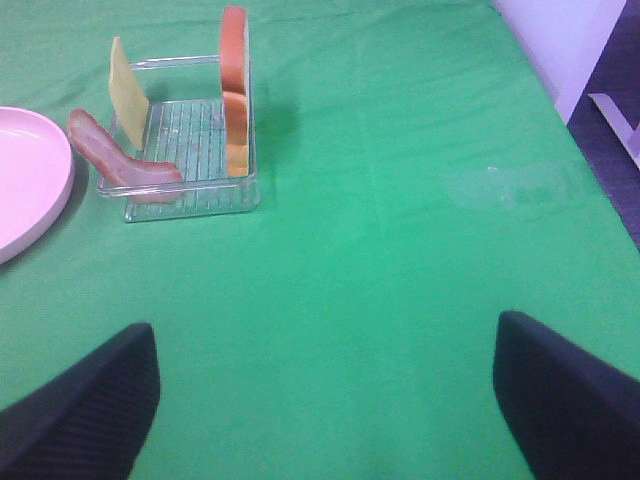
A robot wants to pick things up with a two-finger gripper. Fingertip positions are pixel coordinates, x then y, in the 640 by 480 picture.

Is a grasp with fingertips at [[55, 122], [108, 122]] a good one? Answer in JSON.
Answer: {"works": false, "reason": "misses"}

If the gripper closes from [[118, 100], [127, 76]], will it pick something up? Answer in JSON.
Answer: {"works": false, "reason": "too_narrow"}

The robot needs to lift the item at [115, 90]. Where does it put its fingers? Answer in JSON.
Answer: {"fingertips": [[99, 89], [146, 87]]}

